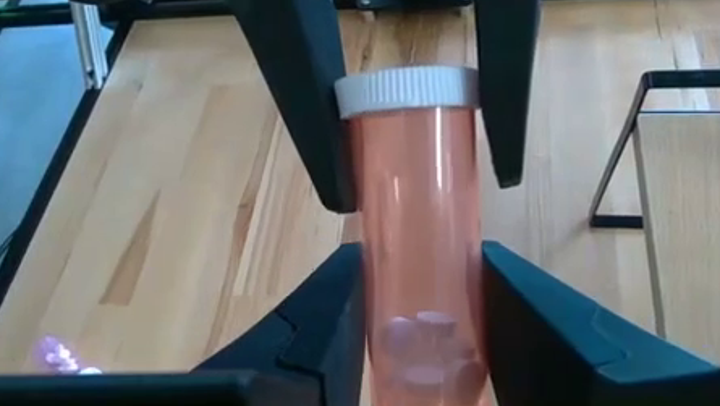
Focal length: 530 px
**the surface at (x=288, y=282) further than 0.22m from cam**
yes

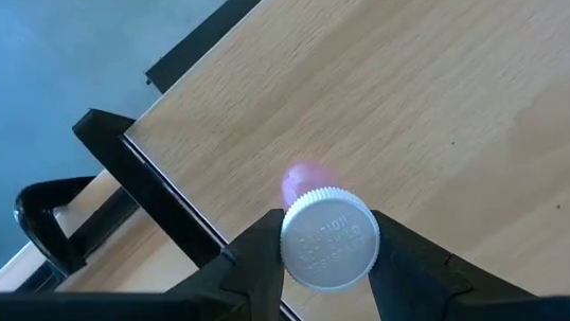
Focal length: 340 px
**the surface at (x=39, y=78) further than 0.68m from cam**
yes

